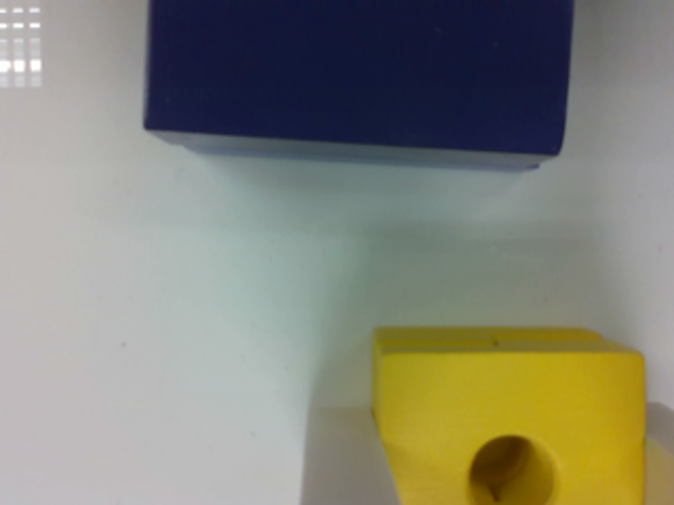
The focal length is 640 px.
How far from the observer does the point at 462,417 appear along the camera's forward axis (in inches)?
4.98

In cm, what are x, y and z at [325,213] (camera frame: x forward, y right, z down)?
(15.1, -0.3, -0.9)

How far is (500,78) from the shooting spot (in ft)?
0.401

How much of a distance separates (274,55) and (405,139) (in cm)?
2.9

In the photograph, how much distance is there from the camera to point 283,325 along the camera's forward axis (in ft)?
0.499

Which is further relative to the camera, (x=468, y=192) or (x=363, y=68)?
(x=468, y=192)

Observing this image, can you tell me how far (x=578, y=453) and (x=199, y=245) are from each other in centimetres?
9.3

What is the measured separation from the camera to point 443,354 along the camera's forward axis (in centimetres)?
12.6

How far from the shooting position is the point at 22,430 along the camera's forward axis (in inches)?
6.00

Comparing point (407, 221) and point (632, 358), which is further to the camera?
point (407, 221)

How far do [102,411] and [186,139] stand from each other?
0.068m

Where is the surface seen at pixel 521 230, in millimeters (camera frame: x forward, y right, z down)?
(151, 43, -5)

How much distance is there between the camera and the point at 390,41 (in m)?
0.122

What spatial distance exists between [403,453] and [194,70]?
8.4cm

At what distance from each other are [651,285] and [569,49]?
0.062 metres

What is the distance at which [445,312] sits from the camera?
152 mm

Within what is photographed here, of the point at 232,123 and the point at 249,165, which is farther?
the point at 249,165

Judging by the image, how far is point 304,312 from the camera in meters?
0.152

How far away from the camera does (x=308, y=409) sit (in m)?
0.153

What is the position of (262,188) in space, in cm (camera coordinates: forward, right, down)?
(15.1, -1.8, -1.5)
